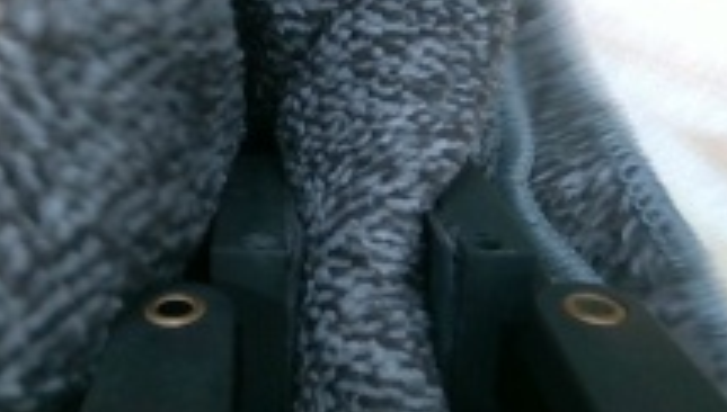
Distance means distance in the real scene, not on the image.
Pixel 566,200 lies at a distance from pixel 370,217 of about 5 centimetres.
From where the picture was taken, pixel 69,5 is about 6 centimetres away.
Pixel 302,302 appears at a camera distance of 8 centimetres.
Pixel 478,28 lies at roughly 9 centimetres from the camera.
